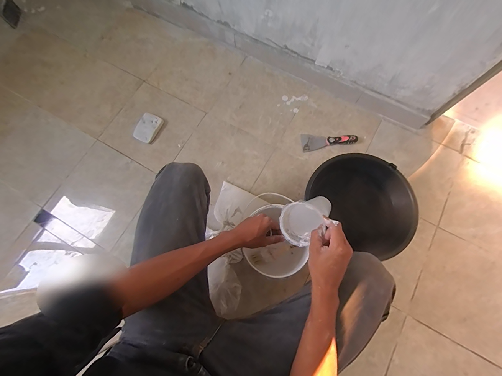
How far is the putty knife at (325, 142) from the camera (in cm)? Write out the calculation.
Edges: (301, 141), (357, 141)
Physical size across the line of sight ≈ 20.6 cm
Size in the image = 357 − 301 = 56 px
Focal length ≈ 230 px
Depth = focal length × physical size / size in the image = 230 × 20.6 / 56 = 84.6 cm
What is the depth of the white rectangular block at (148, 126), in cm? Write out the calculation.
Edges: (155, 115), (140, 141)
Physical size across the line of sight ≈ 11.2 cm
Size in the image = √((155 − 140)² + (141 − 115)²) = 30 px
Depth = focal length × physical size / size in the image = 230 × 11.2 / 30 = 85.9 cm
